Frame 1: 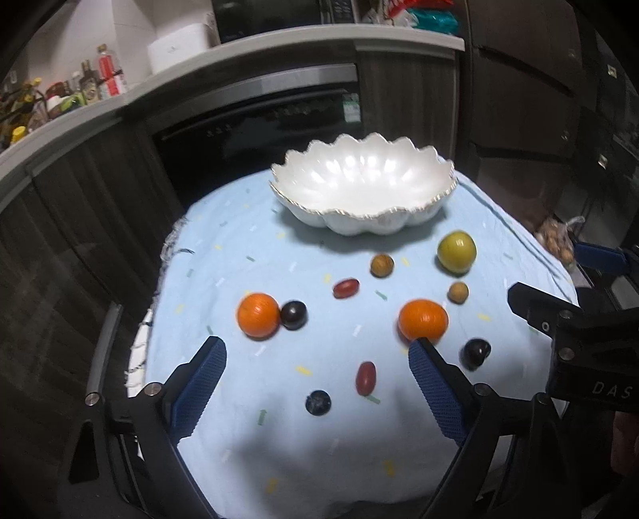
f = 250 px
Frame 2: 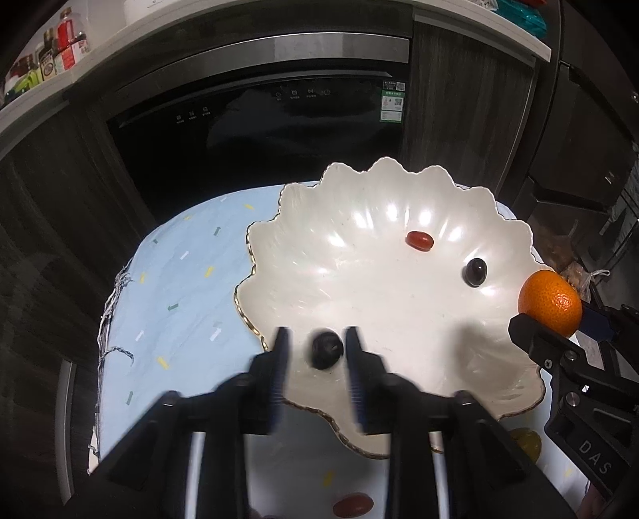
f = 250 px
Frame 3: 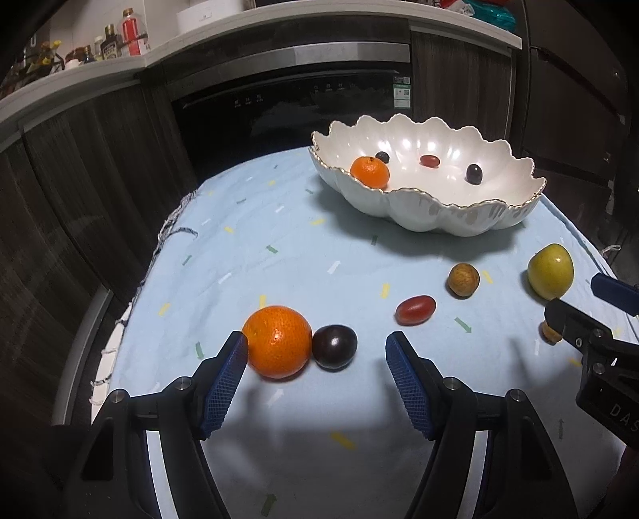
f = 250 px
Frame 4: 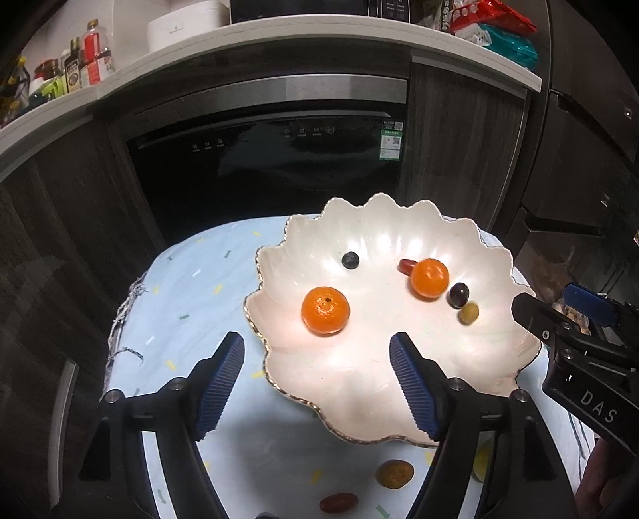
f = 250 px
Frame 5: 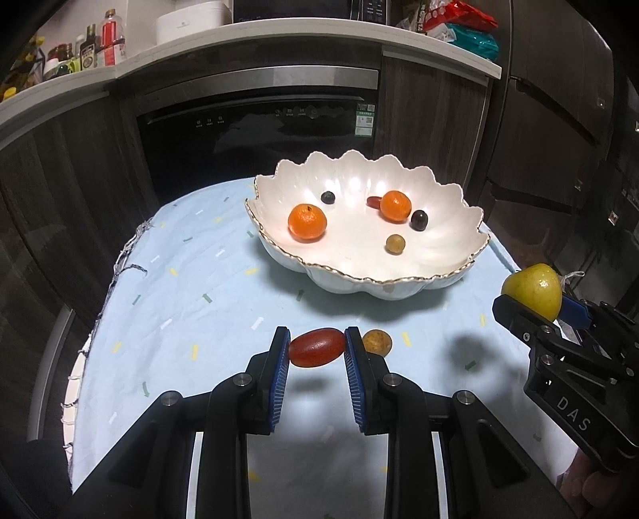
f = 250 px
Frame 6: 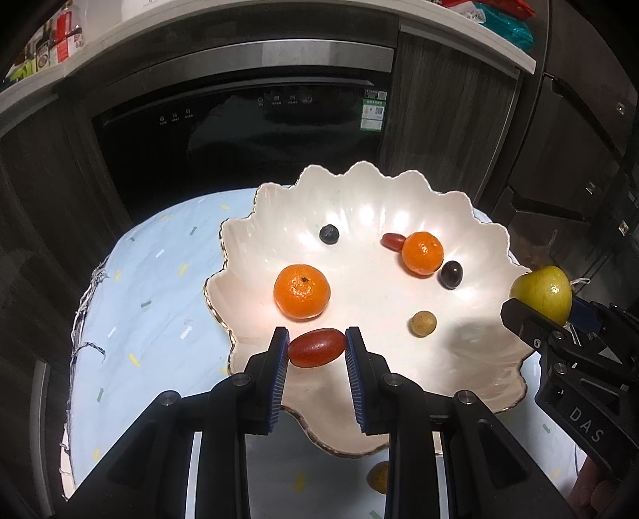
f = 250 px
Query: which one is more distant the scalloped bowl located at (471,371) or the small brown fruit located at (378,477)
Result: Of the scalloped bowl located at (471,371) and the small brown fruit located at (378,477), the one with the larger depth is the scalloped bowl.
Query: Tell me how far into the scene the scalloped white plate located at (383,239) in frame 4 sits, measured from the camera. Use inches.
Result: The estimated depth of the scalloped white plate located at (383,239) in frame 4 from the camera is 12.1 inches.
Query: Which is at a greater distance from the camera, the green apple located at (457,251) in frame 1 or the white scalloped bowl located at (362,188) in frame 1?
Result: Between the green apple located at (457,251) in frame 1 and the white scalloped bowl located at (362,188) in frame 1, the more distant from the lens is the white scalloped bowl.
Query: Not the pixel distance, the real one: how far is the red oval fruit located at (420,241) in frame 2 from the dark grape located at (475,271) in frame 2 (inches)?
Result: The distance of the red oval fruit located at (420,241) in frame 2 from the dark grape located at (475,271) in frame 2 is about 2.7 inches.
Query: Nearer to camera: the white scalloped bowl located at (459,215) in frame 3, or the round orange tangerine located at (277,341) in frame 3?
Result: Comparing the white scalloped bowl located at (459,215) in frame 3 with the round orange tangerine located at (277,341) in frame 3, the nearer to the camera is the round orange tangerine.
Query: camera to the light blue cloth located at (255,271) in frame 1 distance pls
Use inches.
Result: The z-distance from the camera to the light blue cloth located at (255,271) in frame 1 is 12.1 inches.
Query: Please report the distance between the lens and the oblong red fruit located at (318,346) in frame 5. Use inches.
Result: The oblong red fruit located at (318,346) in frame 5 lies at roughly 4.4 inches from the camera.
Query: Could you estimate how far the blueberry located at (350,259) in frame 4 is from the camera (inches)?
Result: The blueberry located at (350,259) in frame 4 sits 11.5 inches from the camera.
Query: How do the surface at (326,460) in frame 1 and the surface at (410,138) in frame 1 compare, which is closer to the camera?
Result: Of the surface at (326,460) in frame 1 and the surface at (410,138) in frame 1, the shallower in depth is the surface at (326,460) in frame 1.
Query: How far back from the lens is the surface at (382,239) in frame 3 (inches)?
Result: The camera is separated from the surface at (382,239) in frame 3 by 8.8 inches.
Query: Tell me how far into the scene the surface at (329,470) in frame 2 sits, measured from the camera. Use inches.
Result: Seen from the camera, the surface at (329,470) in frame 2 lies at a depth of 5.6 inches.
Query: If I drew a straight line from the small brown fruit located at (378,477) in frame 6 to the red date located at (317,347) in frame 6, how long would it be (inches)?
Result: Going straight from the small brown fruit located at (378,477) in frame 6 to the red date located at (317,347) in frame 6 covers 4.5 inches.
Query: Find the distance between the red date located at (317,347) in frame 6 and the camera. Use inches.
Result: The distance from the camera to the red date located at (317,347) in frame 6 is 4.2 inches.
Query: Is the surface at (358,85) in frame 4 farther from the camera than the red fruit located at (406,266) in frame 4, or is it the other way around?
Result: Given the surface at (358,85) in frame 4 and the red fruit located at (406,266) in frame 4, the farther one from the lens is the surface at (358,85) in frame 4.
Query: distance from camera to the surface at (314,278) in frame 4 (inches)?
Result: In camera coordinates, the surface at (314,278) in frame 4 has a depth of 10.8 inches.
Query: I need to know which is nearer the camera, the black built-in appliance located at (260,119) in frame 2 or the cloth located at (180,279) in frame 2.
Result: Checking the black built-in appliance located at (260,119) in frame 2 against the cloth located at (180,279) in frame 2, the one with less depth is the cloth.
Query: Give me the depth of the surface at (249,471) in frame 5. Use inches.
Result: Seen from the camera, the surface at (249,471) in frame 5 lies at a depth of 5.0 inches.
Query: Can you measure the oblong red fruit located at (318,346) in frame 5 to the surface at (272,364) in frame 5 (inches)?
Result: The 3D distance between the oblong red fruit located at (318,346) in frame 5 and the surface at (272,364) in frame 5 comes to 1.2 inches.
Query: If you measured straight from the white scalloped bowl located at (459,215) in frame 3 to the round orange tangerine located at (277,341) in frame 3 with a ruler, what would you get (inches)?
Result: The distance separating the white scalloped bowl located at (459,215) in frame 3 and the round orange tangerine located at (277,341) in frame 3 is roughly 6.0 inches.
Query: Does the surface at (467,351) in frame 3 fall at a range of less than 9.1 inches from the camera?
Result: yes
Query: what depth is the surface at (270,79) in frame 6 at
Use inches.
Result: In camera coordinates, the surface at (270,79) in frame 6 has a depth of 12.4 inches.
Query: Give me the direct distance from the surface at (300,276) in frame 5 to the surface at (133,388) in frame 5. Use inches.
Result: A string stretched from the surface at (300,276) in frame 5 to the surface at (133,388) in frame 5 would measure 8.2 inches.
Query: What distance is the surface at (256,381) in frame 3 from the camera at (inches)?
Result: Relative to the camera, the surface at (256,381) in frame 3 sits at a depth of 5.7 inches.
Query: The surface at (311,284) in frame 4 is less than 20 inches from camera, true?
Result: yes
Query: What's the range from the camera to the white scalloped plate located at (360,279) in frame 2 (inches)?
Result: The distance from the camera to the white scalloped plate located at (360,279) in frame 2 comes out to 9.3 inches.
